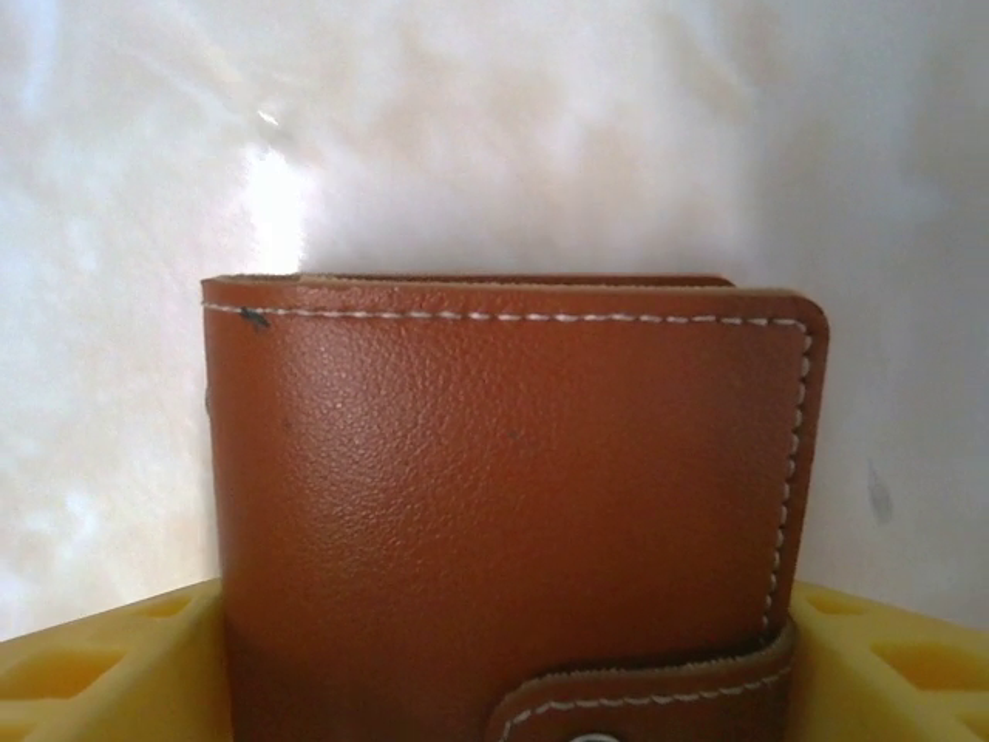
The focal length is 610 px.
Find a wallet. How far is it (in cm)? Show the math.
Pixel: (513, 495)
Edge pixels: (217, 507), (804, 507)
Apparent size = 804 − 217 = 587 px
Actual size ≈ 6.7 cm
Distance from the camera = focal length × actual size ÷ apparent size = 610 × 6.7 ÷ 587 = 7.0 cm
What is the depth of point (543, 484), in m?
0.064
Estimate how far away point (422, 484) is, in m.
0.064
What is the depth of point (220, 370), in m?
0.067
